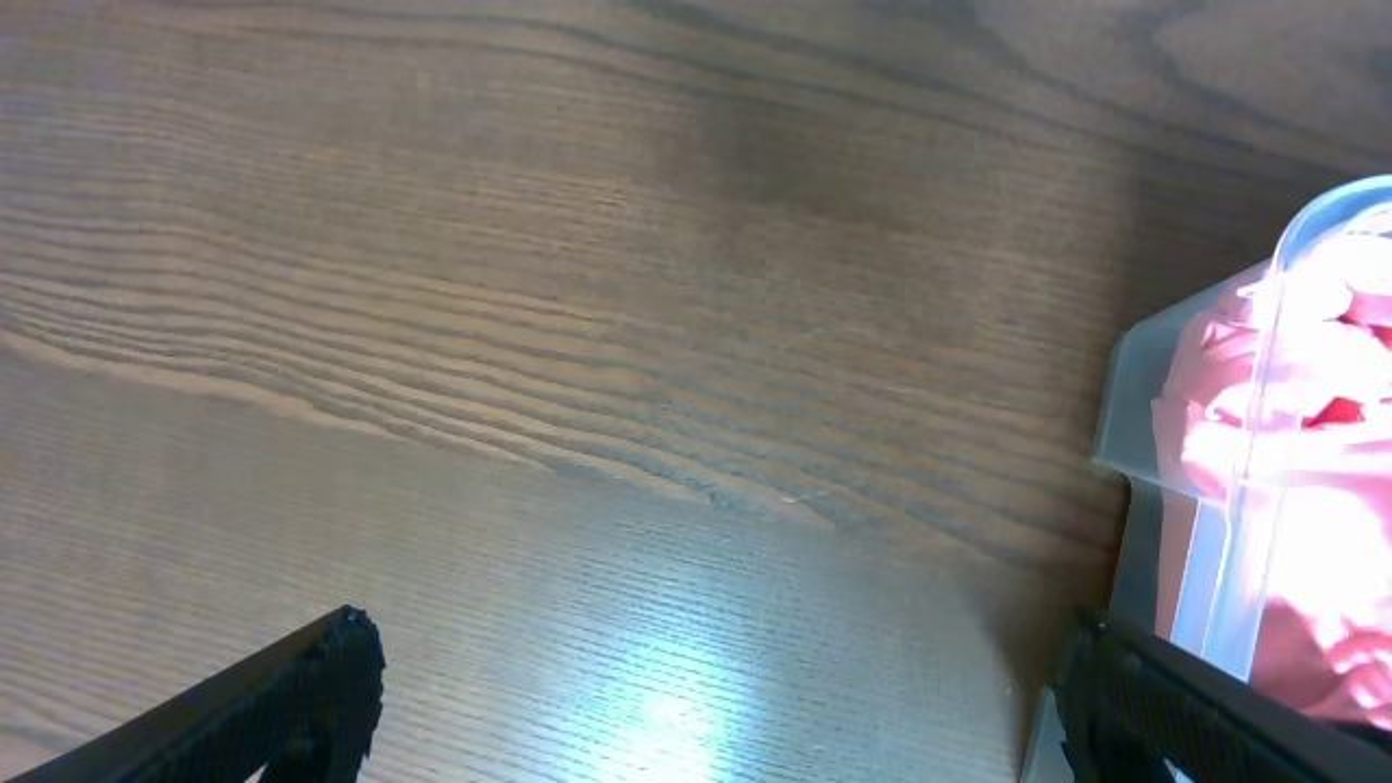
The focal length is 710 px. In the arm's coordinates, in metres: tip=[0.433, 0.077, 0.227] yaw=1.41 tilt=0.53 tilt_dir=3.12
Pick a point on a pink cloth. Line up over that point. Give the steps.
Pink cloth: pixel (1321, 666)
Where the gripper would land: (736, 499)
Error right in the image ≈ 0.185 m
Error up in the image ≈ -0.042 m
Image right, in the arm's axes = (cos(yaw), sin(yaw)) = (cos(1.41), sin(1.41)) = (0.160, 0.987)
Image up, in the arm's axes = (-sin(yaw), cos(yaw)) = (-0.987, 0.160)
Move = error right × image right + error up × image up = 0.185 × (0.160, 0.987) + (-0.042) × (-0.987, 0.160) = (0.071, 0.176) m
New position = tip + move = (0.433, 0.077) + (0.071, 0.176) = (0.504, 0.253) m
Length of the move = √(0.071² + 0.176²) = 0.190 m
Lined up already (within 0.02 m)? 0.190 ≥ 0.02, so no
